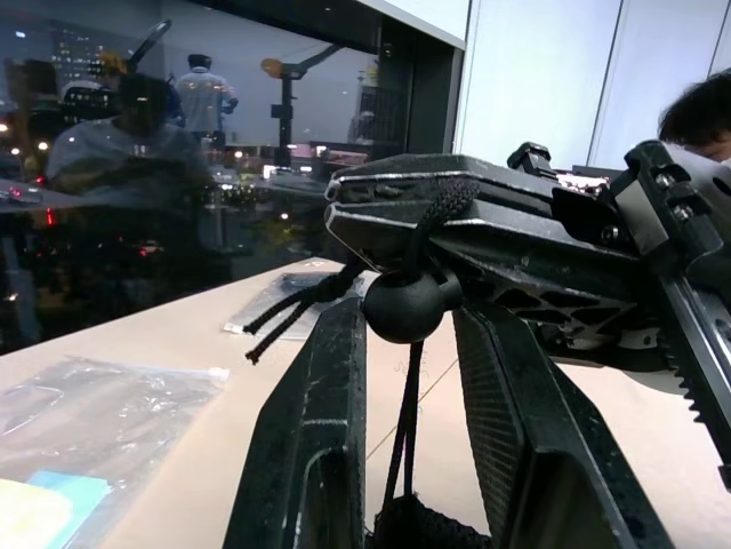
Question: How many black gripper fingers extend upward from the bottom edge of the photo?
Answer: Two black gripper fingers extend upward from the bottom edge.

Question: Is the spot at <59, 511> or the spot at <669, 261> the nearer one? Tell me briefly.
Answer: The spot at <669, 261> is nearer the lens.

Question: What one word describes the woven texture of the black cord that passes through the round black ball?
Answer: Braided

Question: Of the spot at <135, 490> and the spot at <474, 339>, which sits deeper in the scene? Tell me briefly.
Answer: The spot at <135, 490>, I'd say.

Question: Find the real distance, not the image one, between the smooth plastic toggle at <407, 305> and the spot at <669, 261>. Measure in centimeters. No need to be exact. Tell me briefly.
Answer: They're about 6 centimeters apart.

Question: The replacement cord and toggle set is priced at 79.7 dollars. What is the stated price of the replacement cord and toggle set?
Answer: 79.7 dollars

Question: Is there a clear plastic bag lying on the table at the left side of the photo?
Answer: Yes, a clear plastic bag is lying on the table at the left.

Question: the depth at the smooth plastic toggle at <407, 305>, in centimeters? No need to be exact. Tell me briefly.
Answer: It's about 9 centimeters away.

